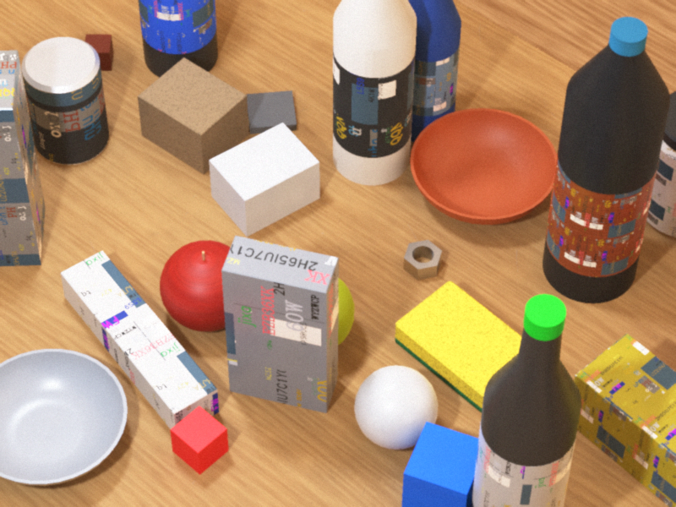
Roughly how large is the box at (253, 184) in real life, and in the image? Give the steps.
Real size ≈ 10.3 cm
Edge pixels: (218, 203), (311, 154)
Size in pixels = √((311 - 218)² + (203 - 154)²) = 105 px
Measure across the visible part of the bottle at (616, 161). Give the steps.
Real size ≈ 8.6 cm
Edge pixels: (557, 150), (656, 169)
Size in pixels = √((656 - 557)² + (169 - 150)²) = 101 px
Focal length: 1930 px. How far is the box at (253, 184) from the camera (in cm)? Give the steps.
Distance from the camera = focal length · real size / size in pixels = 1930 · 10.3 / 105 = 189.3 cm
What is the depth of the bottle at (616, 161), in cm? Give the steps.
Distance from the camera = focal length · real size / size in pixels = 1930 · 8.6 / 101 = 164.3 cm
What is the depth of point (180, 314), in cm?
172.9
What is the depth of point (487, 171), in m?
1.888
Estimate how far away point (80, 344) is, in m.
1.760
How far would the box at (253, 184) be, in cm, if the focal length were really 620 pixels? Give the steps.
Distance from the camera = focal length · real size / size in pixels = 620 · 10.3 / 105 = 60.8 cm
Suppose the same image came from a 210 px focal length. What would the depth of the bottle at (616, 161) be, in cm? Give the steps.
Distance from the camera = focal length · real size / size in pixels = 210 · 8.6 / 101 = 17.9 cm
